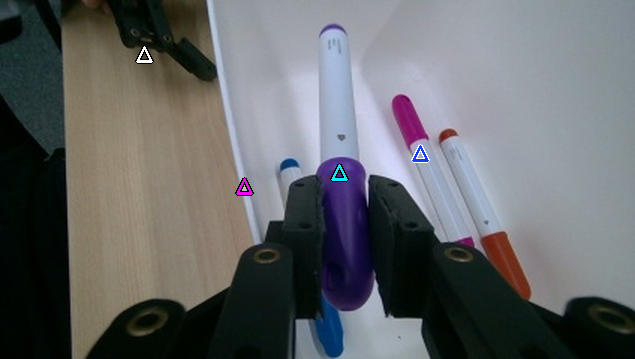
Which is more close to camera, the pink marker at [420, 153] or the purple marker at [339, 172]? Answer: the purple marker
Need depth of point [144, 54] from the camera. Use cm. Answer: approx. 29.0 centimetres
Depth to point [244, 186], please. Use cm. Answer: approx. 8.6 centimetres
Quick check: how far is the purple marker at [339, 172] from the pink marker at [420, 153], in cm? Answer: approx. 14.8 centimetres
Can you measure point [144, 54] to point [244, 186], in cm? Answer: approx. 27.1 centimetres
